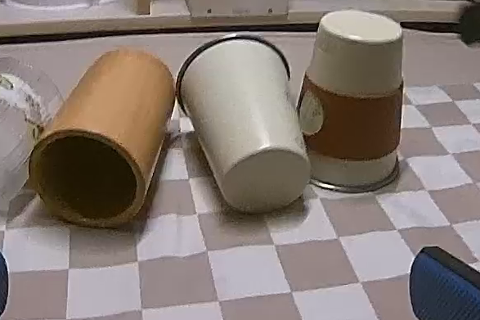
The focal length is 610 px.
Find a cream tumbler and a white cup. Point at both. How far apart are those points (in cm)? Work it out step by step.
Cream tumbler: pixel (348, 107), depth ≈ 38.7 cm
White cup: pixel (235, 96), depth ≈ 39.2 cm
Offset in the image plane ≈ 7.4 cm
Depth offset = 39.2 - 38.7 = 0.5 cm
Distance = √(offset in the image plane² + depth offset²) = √(7.4² + 0.5²) = 7.4 cm
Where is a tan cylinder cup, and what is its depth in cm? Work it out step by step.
Pixel: (108, 111)
Edges: (54, 119), (160, 154)
Apparent size = √((160 - 54)² + (154 - 119)²) = 112 px
Real size ≈ 6.8 cm
Depth = focal length · real size / apparent size = 610 · 6.8 / 112 = 37.0 cm
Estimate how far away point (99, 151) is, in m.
0.405
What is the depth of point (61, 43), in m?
0.756
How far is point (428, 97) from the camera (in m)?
0.523
